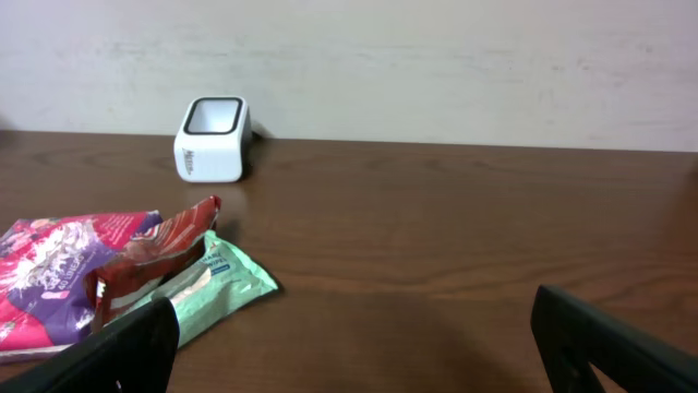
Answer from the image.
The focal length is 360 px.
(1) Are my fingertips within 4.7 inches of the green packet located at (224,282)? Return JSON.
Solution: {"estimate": false}
